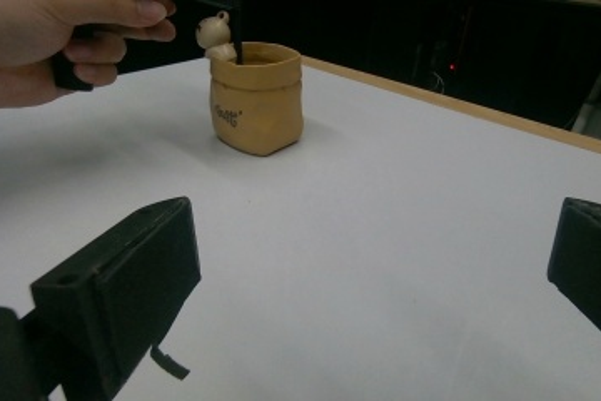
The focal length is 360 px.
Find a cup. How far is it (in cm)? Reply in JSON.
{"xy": [256, 87], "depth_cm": 27.8}
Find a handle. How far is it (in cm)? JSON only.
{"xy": [67, 81], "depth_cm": 26.1}
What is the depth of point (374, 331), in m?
0.177
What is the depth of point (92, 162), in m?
0.290
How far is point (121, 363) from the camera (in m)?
0.061
